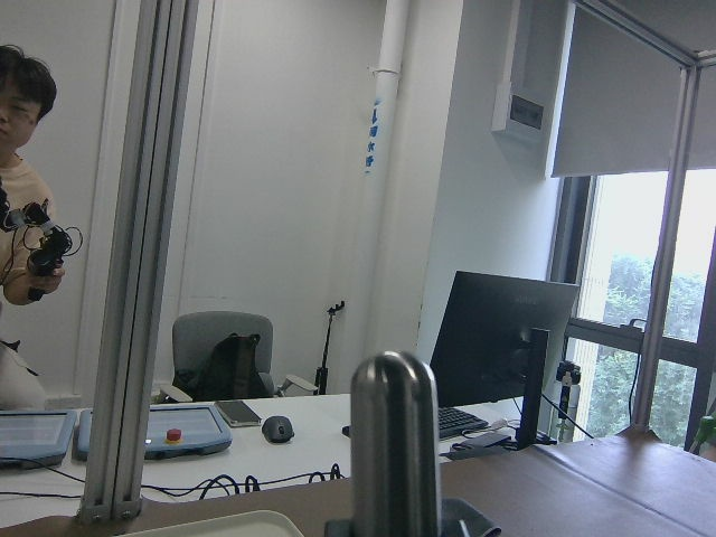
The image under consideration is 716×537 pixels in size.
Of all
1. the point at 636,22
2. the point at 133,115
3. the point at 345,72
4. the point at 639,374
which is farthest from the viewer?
the point at 345,72

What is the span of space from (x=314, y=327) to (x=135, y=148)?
2550 mm

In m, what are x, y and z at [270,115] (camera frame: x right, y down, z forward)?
(-0.481, -0.848, 2.832)

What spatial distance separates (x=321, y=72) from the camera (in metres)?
2.97

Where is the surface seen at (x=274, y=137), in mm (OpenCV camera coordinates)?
(-461, -739, 2857)

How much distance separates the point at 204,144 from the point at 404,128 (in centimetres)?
104.4

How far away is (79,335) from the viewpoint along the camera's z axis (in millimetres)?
2426

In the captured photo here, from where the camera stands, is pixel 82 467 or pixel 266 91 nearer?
pixel 82 467

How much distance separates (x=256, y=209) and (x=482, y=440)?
6.282 feet

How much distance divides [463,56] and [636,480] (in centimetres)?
213.3

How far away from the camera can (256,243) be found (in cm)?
286.2

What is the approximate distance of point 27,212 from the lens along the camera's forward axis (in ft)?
3.77

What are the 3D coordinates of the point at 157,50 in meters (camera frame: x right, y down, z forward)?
(-0.237, -0.259, 0.610)

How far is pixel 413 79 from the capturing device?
2.75 meters

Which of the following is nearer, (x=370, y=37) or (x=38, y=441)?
(x=38, y=441)

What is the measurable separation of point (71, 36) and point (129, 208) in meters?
2.20

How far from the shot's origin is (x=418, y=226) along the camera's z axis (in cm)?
261.8

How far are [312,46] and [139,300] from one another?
264.4cm

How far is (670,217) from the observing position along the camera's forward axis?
1270mm

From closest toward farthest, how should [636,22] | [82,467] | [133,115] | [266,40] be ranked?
[133,115]
[82,467]
[636,22]
[266,40]

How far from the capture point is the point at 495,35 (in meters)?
2.66

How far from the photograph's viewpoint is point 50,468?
959 mm
